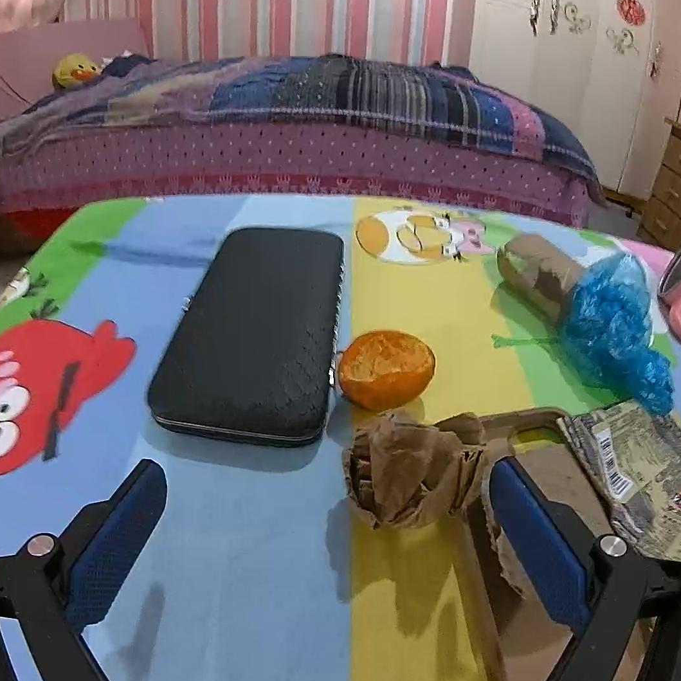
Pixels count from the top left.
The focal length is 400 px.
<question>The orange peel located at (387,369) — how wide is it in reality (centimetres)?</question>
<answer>around 4.3 centimetres</answer>
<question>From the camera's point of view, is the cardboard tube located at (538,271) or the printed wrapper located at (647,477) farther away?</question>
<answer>the cardboard tube</answer>
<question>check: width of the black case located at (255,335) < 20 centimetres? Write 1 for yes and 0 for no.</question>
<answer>1</answer>
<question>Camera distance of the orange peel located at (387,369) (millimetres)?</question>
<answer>around 166 millimetres</answer>
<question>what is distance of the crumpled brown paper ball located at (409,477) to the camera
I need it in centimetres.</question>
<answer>around 11.6 centimetres</answer>
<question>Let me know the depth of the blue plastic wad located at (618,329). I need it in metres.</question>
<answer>around 0.176 metres</answer>
